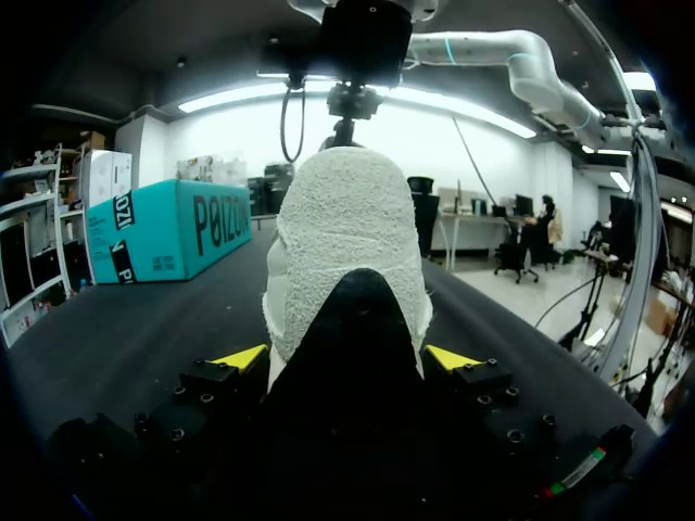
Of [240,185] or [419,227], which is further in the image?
[240,185]

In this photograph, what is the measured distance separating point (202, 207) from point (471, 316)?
1.411 ft

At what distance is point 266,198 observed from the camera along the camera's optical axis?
8.447 feet

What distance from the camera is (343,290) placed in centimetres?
8.4

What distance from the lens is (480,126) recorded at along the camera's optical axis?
296.2cm

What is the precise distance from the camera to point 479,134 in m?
3.00

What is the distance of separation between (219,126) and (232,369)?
3748mm

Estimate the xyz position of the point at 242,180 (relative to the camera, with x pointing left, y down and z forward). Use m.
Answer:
(1.338, -1.093, 2.554)

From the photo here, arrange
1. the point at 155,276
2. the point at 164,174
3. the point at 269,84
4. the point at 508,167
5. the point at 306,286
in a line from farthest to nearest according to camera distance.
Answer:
1. the point at 508,167
2. the point at 164,174
3. the point at 269,84
4. the point at 155,276
5. the point at 306,286

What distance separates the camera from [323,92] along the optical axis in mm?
2605

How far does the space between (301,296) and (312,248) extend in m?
0.02

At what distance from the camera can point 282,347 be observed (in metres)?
0.09

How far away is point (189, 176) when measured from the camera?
266.9cm

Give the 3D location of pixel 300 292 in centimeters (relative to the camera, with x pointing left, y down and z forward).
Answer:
(1.9, 1.1, 9.2)

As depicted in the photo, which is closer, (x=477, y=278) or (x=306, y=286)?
(x=306, y=286)

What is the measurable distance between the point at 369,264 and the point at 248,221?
623 mm

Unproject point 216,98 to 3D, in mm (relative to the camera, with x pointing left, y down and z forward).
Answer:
(1782, -2287, 2092)

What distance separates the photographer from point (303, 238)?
95mm

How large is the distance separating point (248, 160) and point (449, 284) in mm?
3275

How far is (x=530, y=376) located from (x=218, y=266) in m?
0.46

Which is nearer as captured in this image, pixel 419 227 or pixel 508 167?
pixel 419 227

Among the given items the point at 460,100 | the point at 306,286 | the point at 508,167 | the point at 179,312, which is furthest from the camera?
the point at 508,167

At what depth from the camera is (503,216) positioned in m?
2.98
